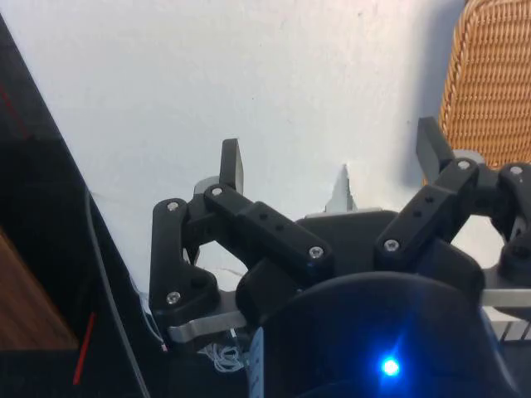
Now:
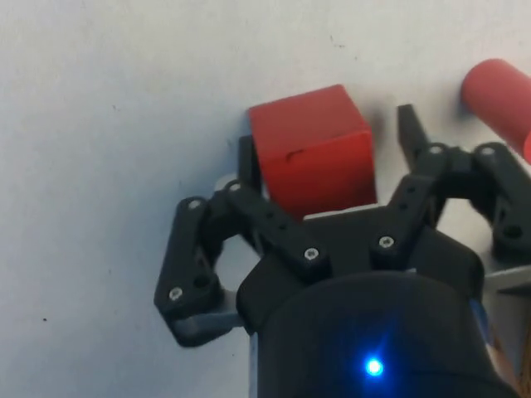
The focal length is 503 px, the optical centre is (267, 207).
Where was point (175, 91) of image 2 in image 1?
out of view
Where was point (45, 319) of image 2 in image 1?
out of view
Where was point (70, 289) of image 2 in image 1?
out of view
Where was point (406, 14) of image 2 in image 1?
out of view
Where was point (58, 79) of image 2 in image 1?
out of view
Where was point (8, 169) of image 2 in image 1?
out of view
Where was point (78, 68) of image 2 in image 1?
out of view
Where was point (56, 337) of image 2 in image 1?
out of view
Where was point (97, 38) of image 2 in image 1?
out of view
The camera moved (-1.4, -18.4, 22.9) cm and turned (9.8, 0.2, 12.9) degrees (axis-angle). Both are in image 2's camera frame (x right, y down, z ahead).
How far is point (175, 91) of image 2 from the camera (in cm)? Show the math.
Same point in image 1: out of view, so can't triangulate
Depth by eye ≈ 24.4 cm
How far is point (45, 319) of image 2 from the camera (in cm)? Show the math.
Same point in image 1: out of view, so can't triangulate
Depth by eye ≈ 32.0 cm
